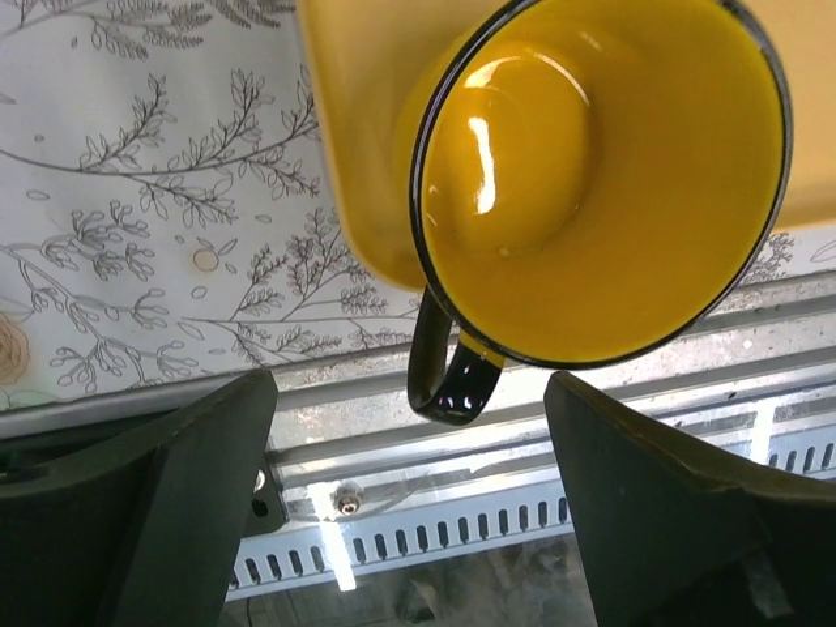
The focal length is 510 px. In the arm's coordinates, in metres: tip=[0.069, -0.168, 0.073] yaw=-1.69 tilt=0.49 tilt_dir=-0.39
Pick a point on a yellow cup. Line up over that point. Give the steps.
Yellow cup: pixel (596, 163)
Spot straight below the gripper: (388, 301)
Gap right in the picture ≈ 0.075 m
Gap up in the picture ≈ 0.056 m
Picture right, in the arm's axes = (cos(yaw), sin(yaw)) = (cos(-1.69), sin(-1.69)) = (-0.119, -0.993)
Picture up, in the arm's axes = (-sin(yaw), cos(yaw)) = (0.993, -0.119)
Move = gap right × picture right + gap up × picture up = 0.075 × (-0.119, -0.993) + 0.056 × (0.993, -0.119) = (0.047, -0.081) m
Goal = tip + move = (0.069, -0.168) + (0.047, -0.081) = (0.116, -0.249) m
Length of the move = √(0.047² + (-0.081)²) = 0.094 m
Lined up before moving (within 0.02 m)? 0.094 ≥ 0.02, so no
